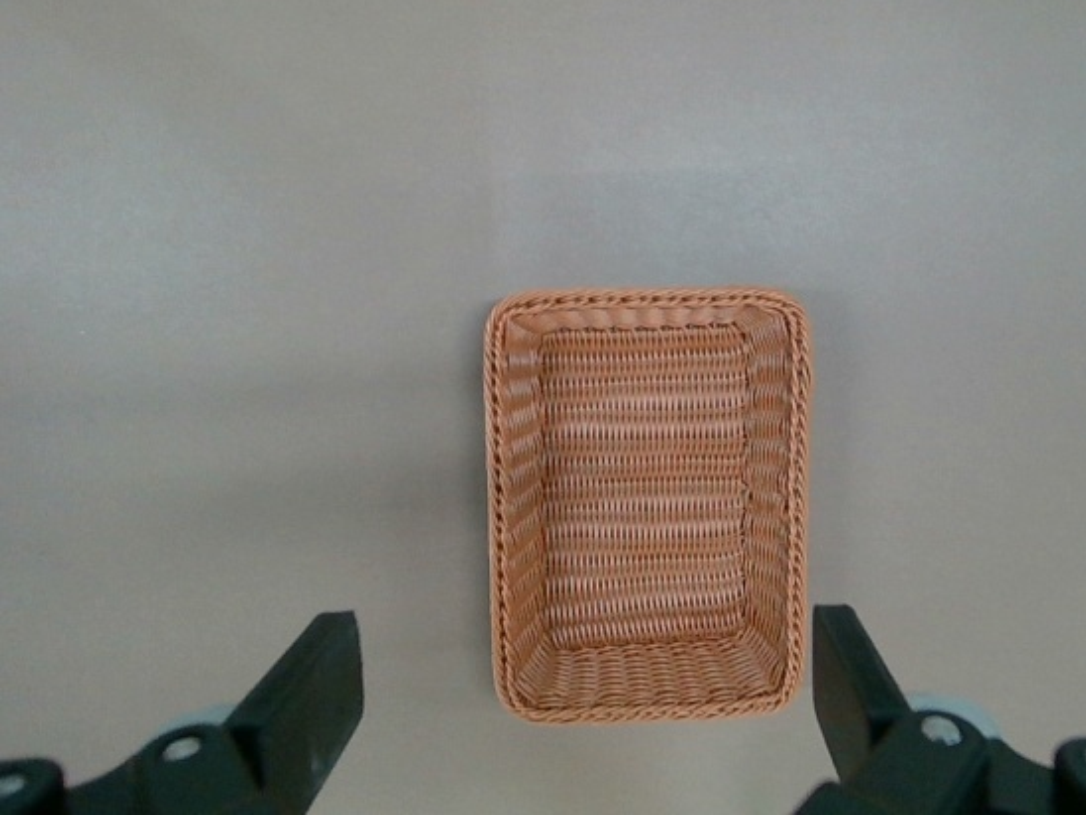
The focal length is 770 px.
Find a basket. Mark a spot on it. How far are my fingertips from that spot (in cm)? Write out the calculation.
Where the fingertips would meet: at (588, 621), depth ≈ 16.4 cm
Basket: at (649, 409), depth ≈ 63.1 cm
Forward = object depth − fingertip depth = 63.1 − 16.4 = 46.7 cm
Right of the fingertips ≈ 1.9 cm
Down from the fingertips ≈ -0.5 cm
Total distance = √(forward² + right² + down²) = √(46.7² + 1.9² + (-0.5)²) = 46.7 cm
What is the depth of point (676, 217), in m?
0.62
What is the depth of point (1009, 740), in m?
0.68
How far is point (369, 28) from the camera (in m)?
0.59
